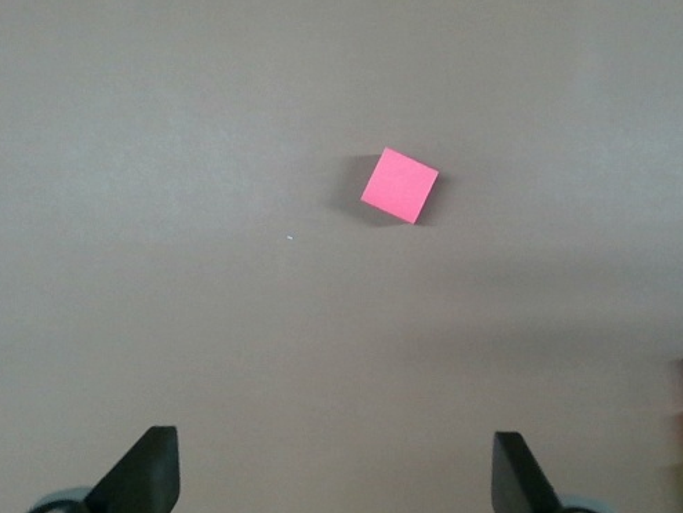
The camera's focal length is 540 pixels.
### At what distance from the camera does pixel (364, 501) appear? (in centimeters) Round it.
64

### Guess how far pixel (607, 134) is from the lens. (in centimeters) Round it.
59

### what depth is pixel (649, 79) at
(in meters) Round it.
0.58

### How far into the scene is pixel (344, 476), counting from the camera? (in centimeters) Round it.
63

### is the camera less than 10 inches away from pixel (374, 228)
No

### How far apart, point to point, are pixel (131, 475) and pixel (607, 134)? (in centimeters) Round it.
61

